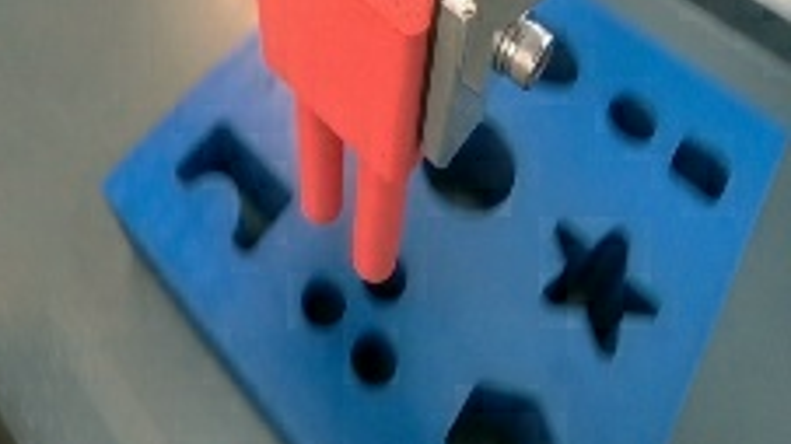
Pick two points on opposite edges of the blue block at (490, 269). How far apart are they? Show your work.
Actual size ≈ 24.0 cm
Opposite edges: (282, 433), (723, 88)
Size in pixels = √((723 - 282)² + (433 - 88)²) = 560 px
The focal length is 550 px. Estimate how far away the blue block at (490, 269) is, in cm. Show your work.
Depth = focal length · actual size / size in pixels = 550 · 24.0 / 560 = 23.6 cm
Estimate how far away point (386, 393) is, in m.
0.205
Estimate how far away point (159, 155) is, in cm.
25.4
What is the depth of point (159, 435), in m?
0.247
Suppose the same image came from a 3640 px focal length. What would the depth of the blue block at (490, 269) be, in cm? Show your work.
Depth = focal length · actual size / size in pixels = 3640 · 24.0 / 560 = 156.0 cm
